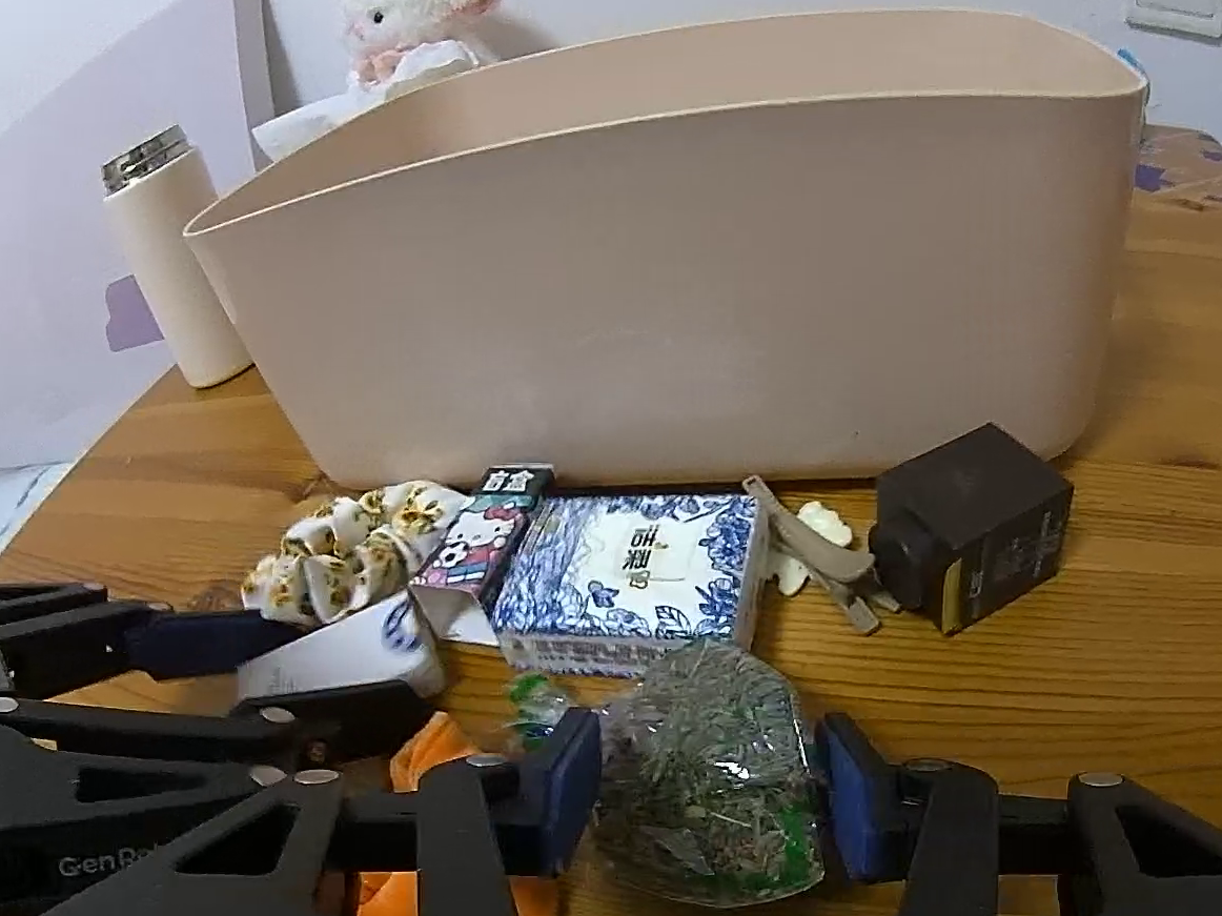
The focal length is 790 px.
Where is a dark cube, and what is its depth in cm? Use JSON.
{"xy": [971, 520], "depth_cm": 17.4}
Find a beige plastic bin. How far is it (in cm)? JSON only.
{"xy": [790, 245], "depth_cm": 17.1}
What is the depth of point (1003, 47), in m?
0.264
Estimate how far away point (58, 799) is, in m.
0.089
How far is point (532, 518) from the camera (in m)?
0.217
